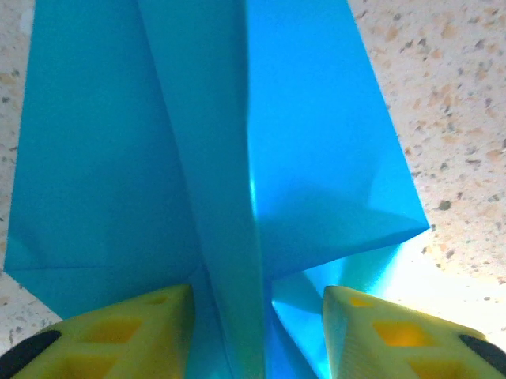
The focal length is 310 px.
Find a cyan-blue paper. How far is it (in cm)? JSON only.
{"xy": [209, 145], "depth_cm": 9.0}
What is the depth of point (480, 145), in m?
0.093
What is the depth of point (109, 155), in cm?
9.2
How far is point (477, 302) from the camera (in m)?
0.101
